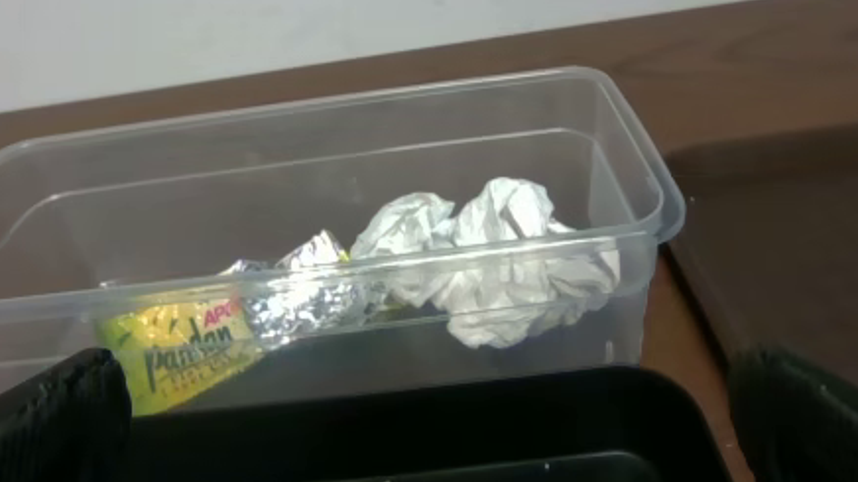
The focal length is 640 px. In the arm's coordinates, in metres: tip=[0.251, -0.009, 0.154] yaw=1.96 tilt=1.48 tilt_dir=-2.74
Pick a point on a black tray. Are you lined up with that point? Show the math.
Black tray: at (587, 437)
Where the gripper would land, going straight down: below the picture
Gap right in the picture ≈ 0.047 m
Gap up in the picture ≈ 0.090 m
Picture right, in the arm's axes = (cos(yaw), sin(yaw)) = (cos(1.96), sin(1.96)) = (-0.379, 0.925)
Picture up, in the arm's axes = (-sin(yaw), cos(yaw)) = (-0.925, -0.379)
Move = gap right × picture right + gap up × picture up = 0.047 × (-0.379, 0.925) + 0.090 × (-0.925, -0.379) = (-0.101, 0.009) m
Goal = tip + move = (0.251, -0.009) + (-0.101, 0.009) = (0.150, 0.000) m
Length of the move = √((-0.101)² + 0.009²) = 0.101 m
Lined up (within 0.02 m)? 0.101 ≥ 0.02, so no
